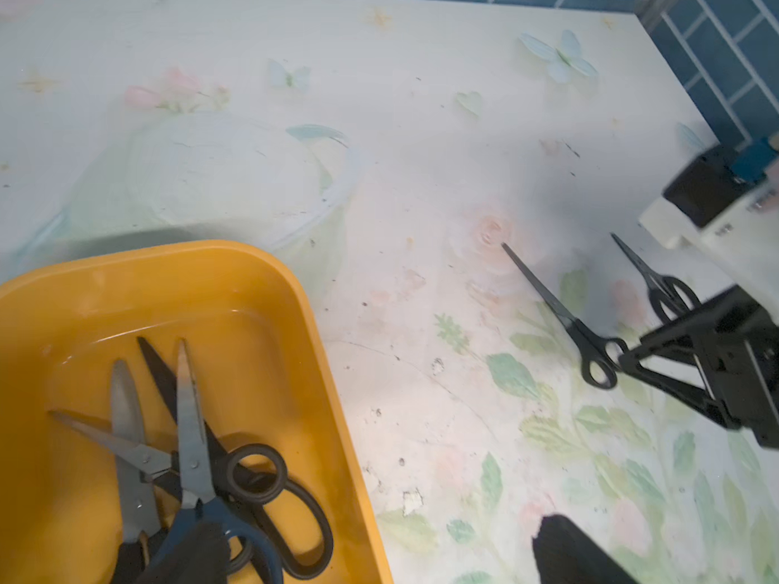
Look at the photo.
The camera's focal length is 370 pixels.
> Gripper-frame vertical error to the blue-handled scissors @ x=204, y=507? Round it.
You'd move 0.09 m down.
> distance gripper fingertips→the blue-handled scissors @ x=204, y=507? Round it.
Around 0.14 m, I'd say.
